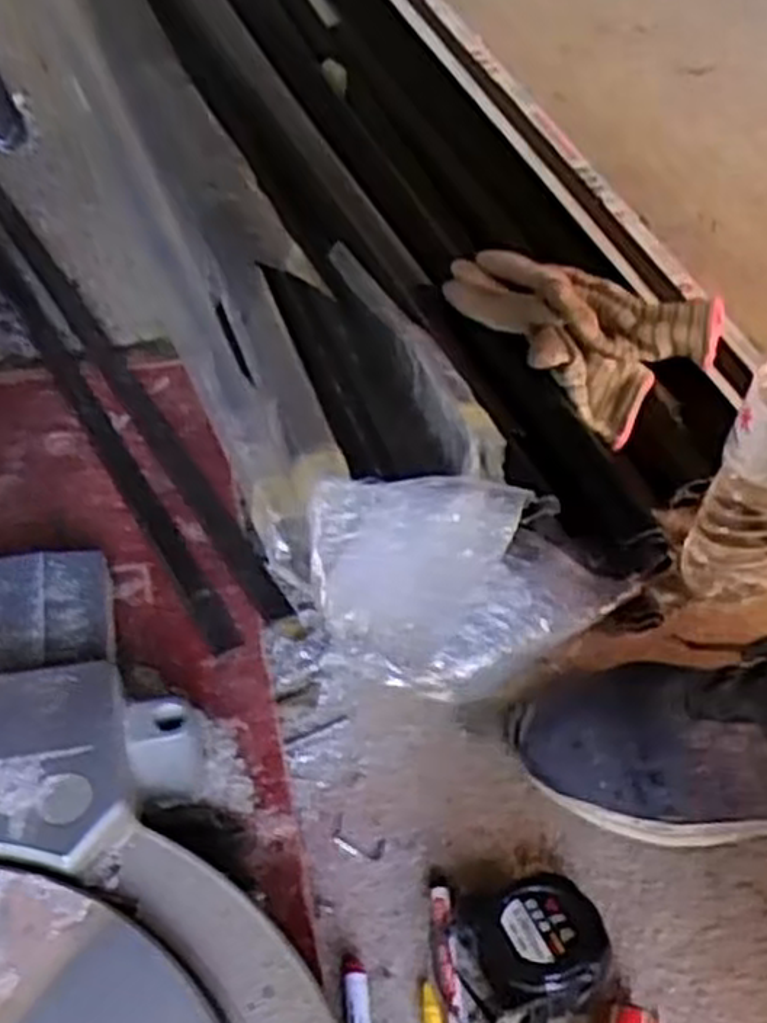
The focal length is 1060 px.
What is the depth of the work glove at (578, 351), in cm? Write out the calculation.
Edge pixels: (443, 293), (716, 357)
Actual size: about 21.3 cm
Size in pixels = sqrt((716 - 443)^2 + (357 - 293)^2) = 280 px
Distance = focal length * actual size / size in pixels = 1060 * 21.3 / 280 = 80.6 cm
